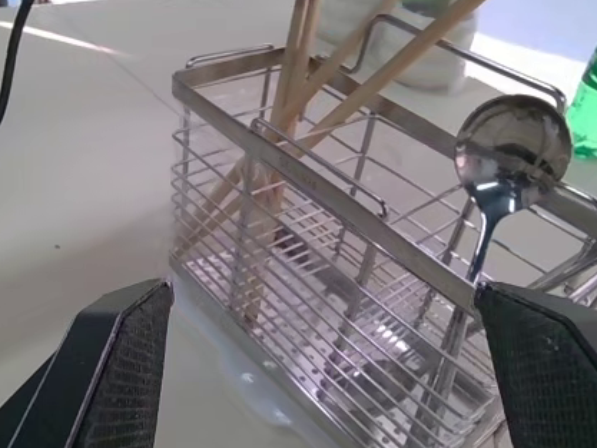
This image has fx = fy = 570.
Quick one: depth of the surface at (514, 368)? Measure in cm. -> roughly 9.0 centimetres
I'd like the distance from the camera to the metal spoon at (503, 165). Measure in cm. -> roughly 23.3 centimetres
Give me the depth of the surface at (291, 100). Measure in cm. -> roughly 30.1 centimetres
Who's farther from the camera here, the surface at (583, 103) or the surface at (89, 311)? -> the surface at (583, 103)
